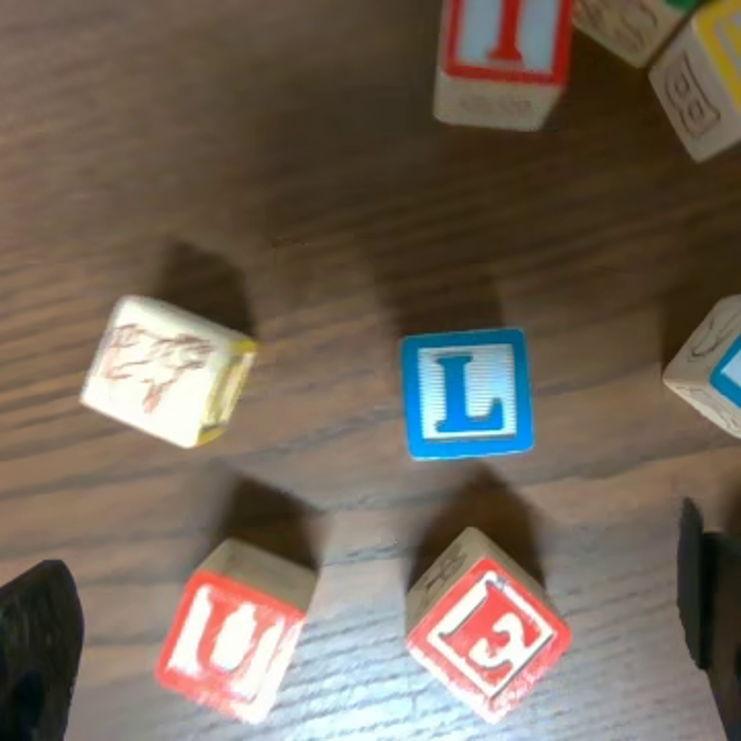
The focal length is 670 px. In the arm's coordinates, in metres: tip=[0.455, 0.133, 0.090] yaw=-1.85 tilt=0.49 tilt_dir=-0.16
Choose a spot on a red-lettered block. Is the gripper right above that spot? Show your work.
Red-lettered block: at (235, 630)
Spot straight below the gripper: (388, 507)
Gap right in the picture ≈ -0.036 m
Gap up in the picture ≈ -0.026 m
Picture right, in the arm's axes = (cos(yaw), sin(yaw)) = (cos(-1.85), sin(-1.85)) = (-0.276, -0.961)
Picture up, in the arm's axes = (-sin(yaw), cos(yaw)) = (0.961, -0.276)
Move = gap right × picture right + gap up × picture up = -0.036 × (-0.276, -0.961) + (-0.026) × (0.961, -0.276) = (-0.015, 0.042) m
Target = tip + move = (0.455, 0.133) + (-0.015, 0.042) = (0.440, 0.175) m
Distance to move = √((-0.015)² + 0.042²) = 0.045 m
Lined up (within 0.02 m)? 0.045 ≥ 0.02, so no
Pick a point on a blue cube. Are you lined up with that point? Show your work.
Blue cube: at (464, 367)
Spot straight below the gripper: (388, 507)
Gap right in the picture ≈ 0.018 m
Gap up in the picture ≈ 0.038 m
Picture right, in the arm's axes = (cos(yaw), sin(yaw)) = (cos(-1.85), sin(-1.85)) = (-0.276, -0.961)
Picture up, in the arm's axes = (-sin(yaw), cos(yaw)) = (0.961, -0.276)
Move = gap right × picture right + gap up × picture up = 0.018 × (-0.276, -0.961) + 0.038 × (0.961, -0.276) = (0.032, -0.028) m
Target = tip + move = (0.455, 0.133) + (0.032, -0.028) = (0.487, 0.105) m
Distance to move = √(0.032² + (-0.028)²) = 0.043 m
Lined up (within 0.02 m)? 0.043 ≥ 0.02, so no
